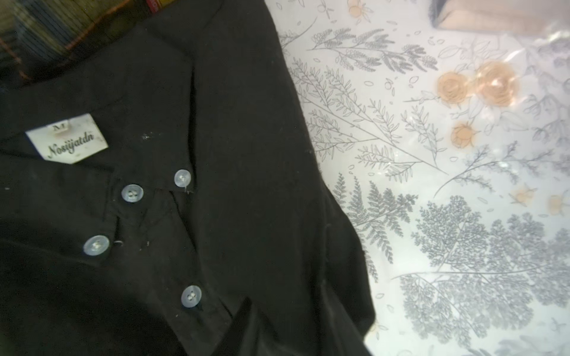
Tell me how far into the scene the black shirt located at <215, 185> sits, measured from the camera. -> 5.2 inches.
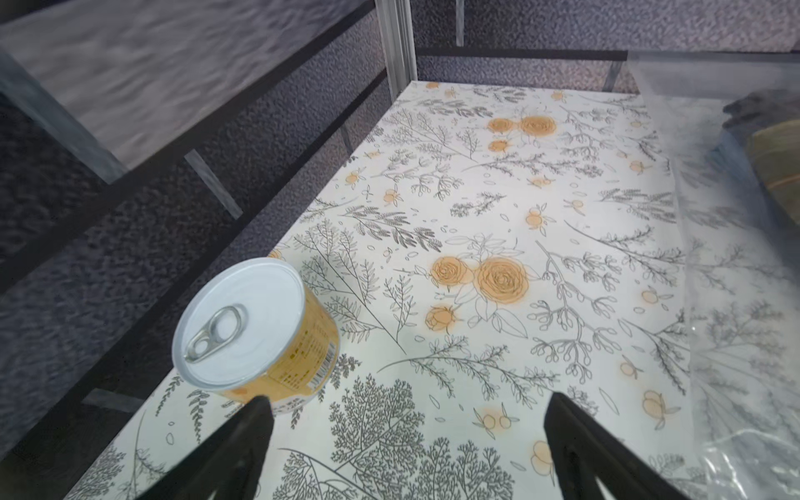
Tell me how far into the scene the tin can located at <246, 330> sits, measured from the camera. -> 6.1 inches.
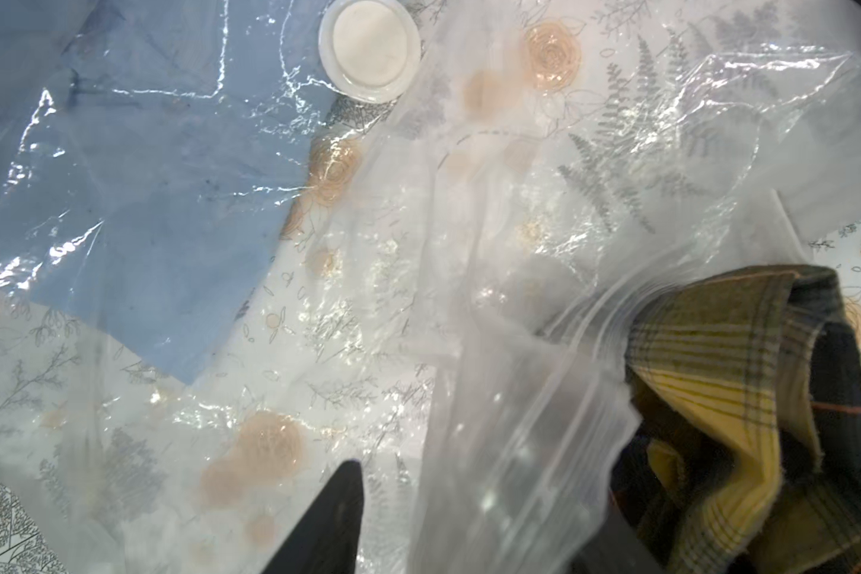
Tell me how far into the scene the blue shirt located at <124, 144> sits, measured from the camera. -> 9.9 inches.
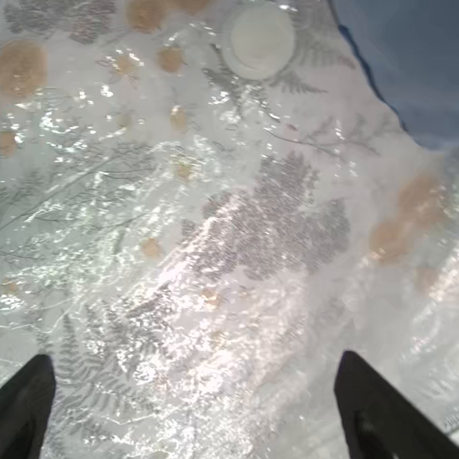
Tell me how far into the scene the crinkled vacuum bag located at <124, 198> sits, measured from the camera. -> 9.6 inches.
